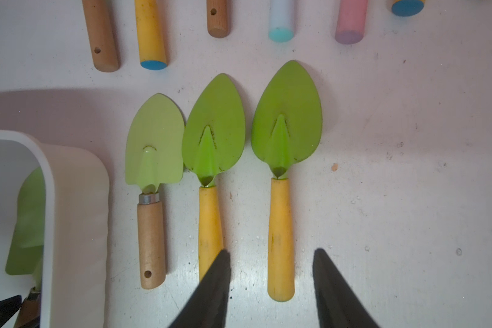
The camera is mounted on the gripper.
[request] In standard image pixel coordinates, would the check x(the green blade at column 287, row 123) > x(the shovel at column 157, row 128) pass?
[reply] yes
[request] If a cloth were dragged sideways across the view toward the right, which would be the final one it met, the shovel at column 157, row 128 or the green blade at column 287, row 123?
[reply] the green blade
